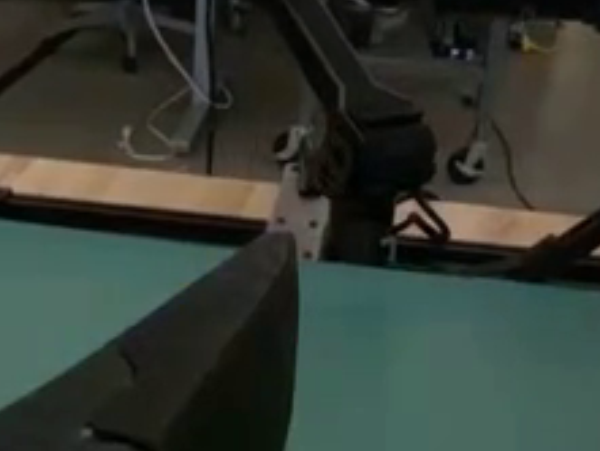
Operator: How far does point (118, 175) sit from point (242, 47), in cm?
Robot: 310.6 centimeters.
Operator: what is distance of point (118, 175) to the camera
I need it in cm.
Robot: 91.3 centimeters.
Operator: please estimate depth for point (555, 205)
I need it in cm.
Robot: 284.3 centimeters.
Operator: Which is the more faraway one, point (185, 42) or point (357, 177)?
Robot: Point (185, 42).
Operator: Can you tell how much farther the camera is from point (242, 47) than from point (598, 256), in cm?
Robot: 313.3 centimeters.
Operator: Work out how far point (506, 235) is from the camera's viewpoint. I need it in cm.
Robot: 83.7 centimeters.
